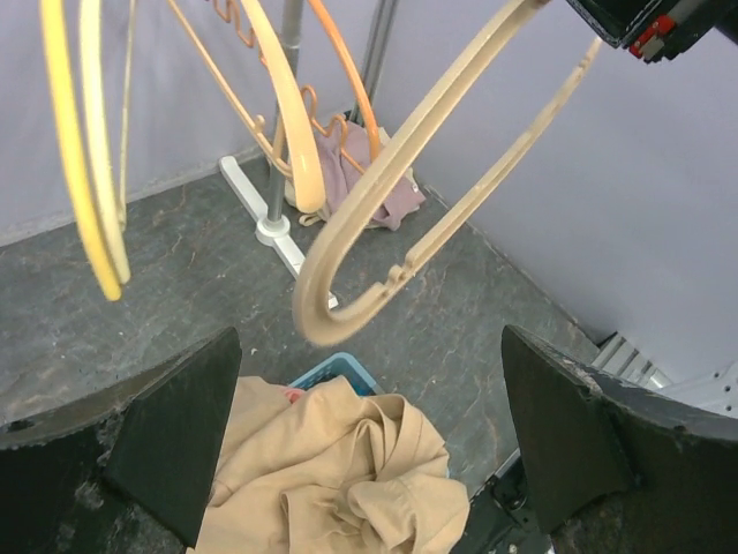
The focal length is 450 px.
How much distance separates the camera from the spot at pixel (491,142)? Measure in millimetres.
~854 mm.
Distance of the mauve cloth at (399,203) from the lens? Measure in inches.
~33.6 in.
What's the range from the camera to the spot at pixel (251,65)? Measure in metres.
~0.749 m.
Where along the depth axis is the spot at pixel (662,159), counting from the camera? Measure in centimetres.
~65.1 cm.
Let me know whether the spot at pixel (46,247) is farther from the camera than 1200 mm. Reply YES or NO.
NO.
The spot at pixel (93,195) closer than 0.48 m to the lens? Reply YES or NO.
YES.
